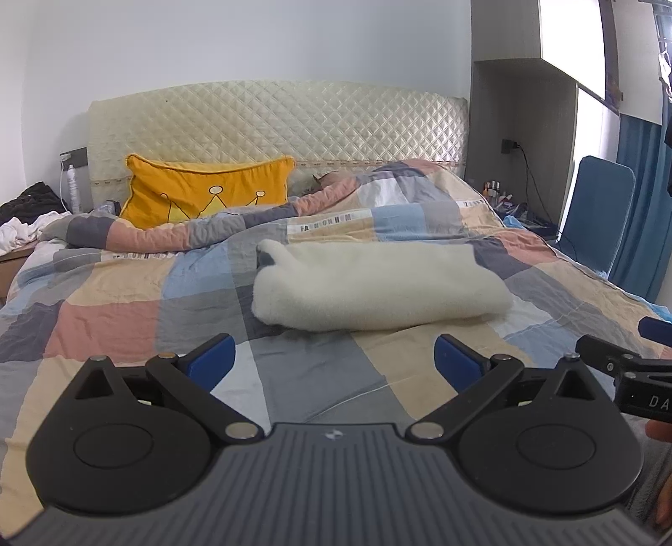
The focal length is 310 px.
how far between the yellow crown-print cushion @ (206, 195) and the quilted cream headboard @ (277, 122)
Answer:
That's roughly 0.419m.
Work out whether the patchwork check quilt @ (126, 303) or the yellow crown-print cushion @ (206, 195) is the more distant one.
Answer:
The yellow crown-print cushion, I'd say.
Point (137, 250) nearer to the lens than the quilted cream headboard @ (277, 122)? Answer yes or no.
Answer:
Yes
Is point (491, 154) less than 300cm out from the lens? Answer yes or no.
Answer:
Yes
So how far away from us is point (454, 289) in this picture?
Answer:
0.515m from the camera.
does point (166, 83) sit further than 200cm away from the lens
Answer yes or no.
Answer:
No
